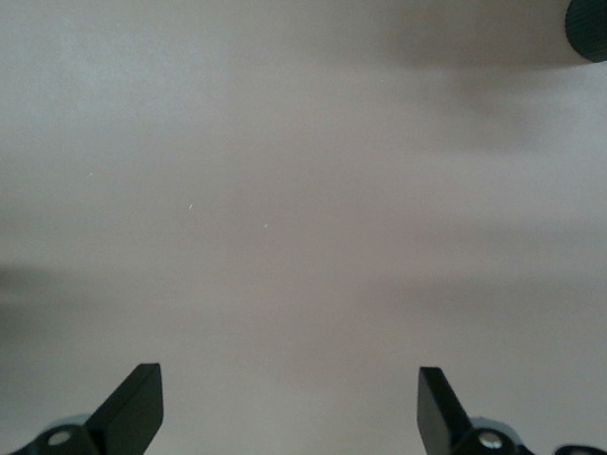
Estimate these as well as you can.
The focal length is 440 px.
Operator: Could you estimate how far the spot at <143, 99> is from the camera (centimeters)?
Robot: 53.6 cm.
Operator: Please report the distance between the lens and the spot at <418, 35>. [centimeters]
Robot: 50.8 cm.
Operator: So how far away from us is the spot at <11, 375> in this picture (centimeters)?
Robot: Approximately 62.4 cm.
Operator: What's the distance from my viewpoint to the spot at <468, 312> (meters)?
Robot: Maybe 0.581 m.
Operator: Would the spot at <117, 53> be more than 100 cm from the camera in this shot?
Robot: No.
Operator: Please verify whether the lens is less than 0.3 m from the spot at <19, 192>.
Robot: No.
